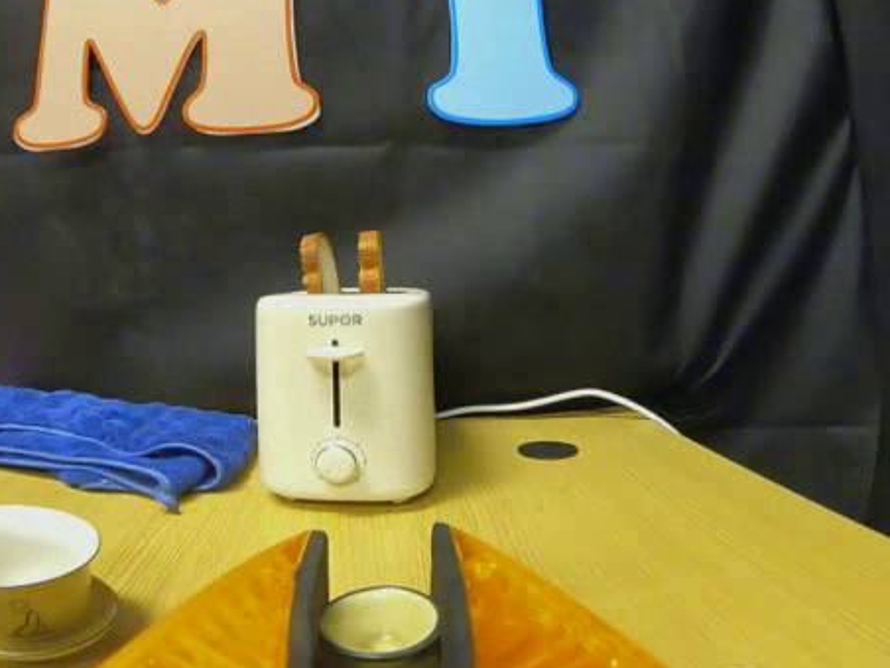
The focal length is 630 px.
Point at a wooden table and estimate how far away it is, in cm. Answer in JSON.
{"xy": [800, 601], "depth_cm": 23.7}
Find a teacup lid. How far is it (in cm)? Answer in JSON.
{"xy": [381, 625], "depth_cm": 11.1}
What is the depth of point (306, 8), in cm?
70.0
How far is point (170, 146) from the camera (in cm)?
71.6
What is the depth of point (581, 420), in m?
0.713
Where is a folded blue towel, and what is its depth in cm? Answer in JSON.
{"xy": [79, 434], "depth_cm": 52.6}
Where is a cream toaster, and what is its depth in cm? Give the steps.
Position in the image: (347, 397)
Opposite edges: (254, 373), (433, 368)
Span in pixels = √((433 − 254)² + (373 − 368)²) = 179 px
Physical span ≈ 13.9 cm
Distance from the camera = focal length × physical span / span in pixels = 630 × 13.9 / 179 = 48.9 cm
